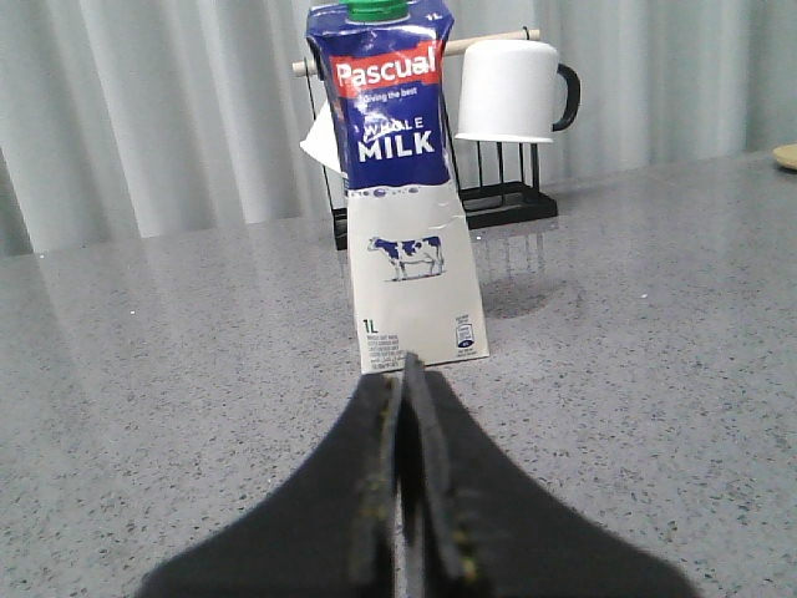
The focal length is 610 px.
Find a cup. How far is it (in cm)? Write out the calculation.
Position in the image: (507, 74)
Edges: (516, 141), (522, 40)
Span in pixels = sqrt((522 - 516)**2 + (141 - 40)**2) = 101 px
Real span ~ 8.5 cm
Depth = focal length * real span / span in pixels = 610 * 8.5 / 101 = 51.3 cm
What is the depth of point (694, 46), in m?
0.750
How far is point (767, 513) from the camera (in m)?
0.221
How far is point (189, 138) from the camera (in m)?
0.738
